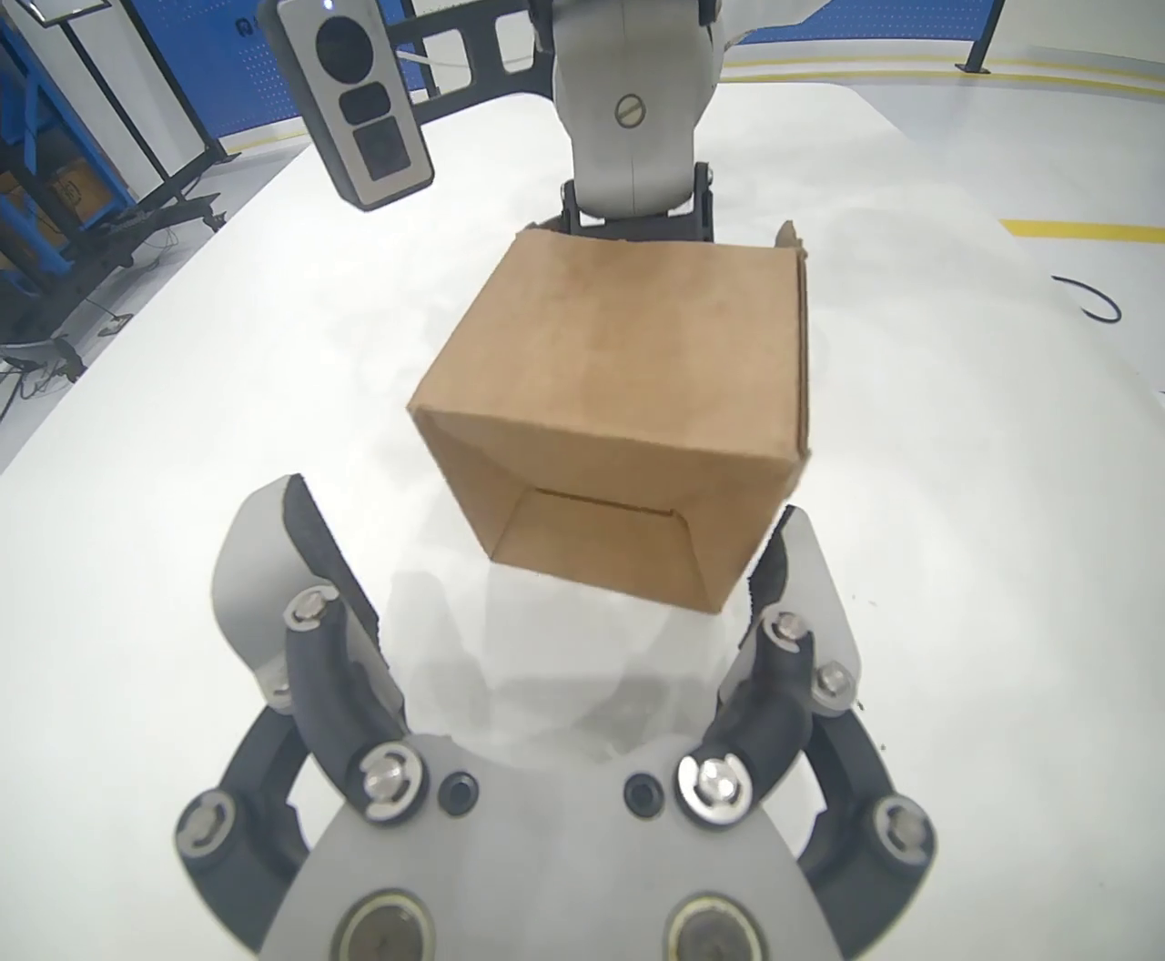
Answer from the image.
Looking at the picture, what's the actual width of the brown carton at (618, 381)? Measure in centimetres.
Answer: Around 8.6 cm.
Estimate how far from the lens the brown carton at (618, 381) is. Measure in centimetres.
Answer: Around 9.8 cm.
